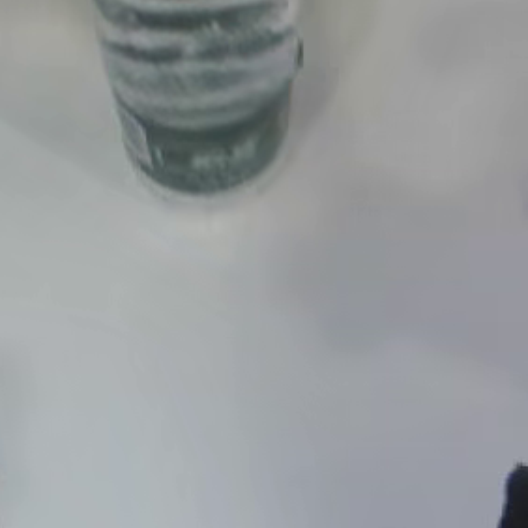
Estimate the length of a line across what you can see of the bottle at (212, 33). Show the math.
Real size ≈ 5.4 cm
Endpoints: (100, 33), (296, 33)
Apparent size = 296 − 100 = 196 px
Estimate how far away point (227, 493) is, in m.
0.320
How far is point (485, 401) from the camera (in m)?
0.329
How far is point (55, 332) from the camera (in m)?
0.337
